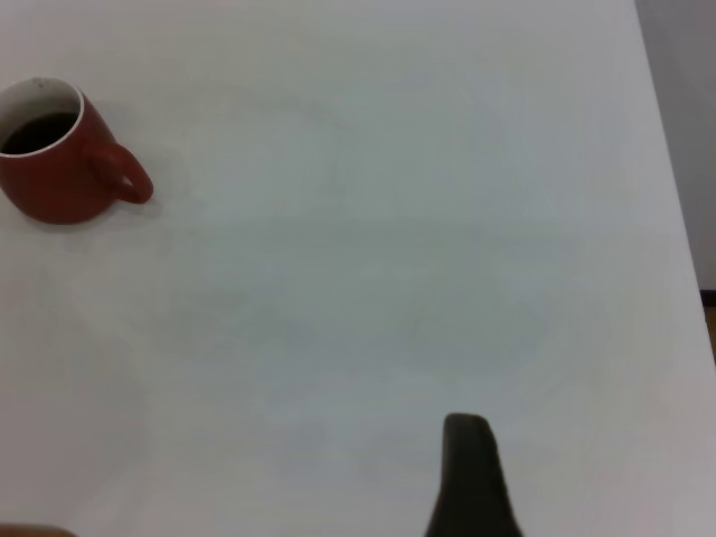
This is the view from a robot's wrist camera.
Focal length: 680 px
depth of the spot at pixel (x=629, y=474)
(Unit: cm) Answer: Around 46.7 cm.
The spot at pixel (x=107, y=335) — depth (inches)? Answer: The spot at pixel (x=107, y=335) sits about 20.1 in away.
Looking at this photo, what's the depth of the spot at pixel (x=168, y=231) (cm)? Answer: It's 55.4 cm away.
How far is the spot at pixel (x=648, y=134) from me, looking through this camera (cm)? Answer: Looks like 61.0 cm.
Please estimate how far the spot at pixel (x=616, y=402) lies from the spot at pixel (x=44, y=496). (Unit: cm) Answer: Looks like 39.9 cm.
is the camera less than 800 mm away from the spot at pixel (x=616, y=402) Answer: Yes
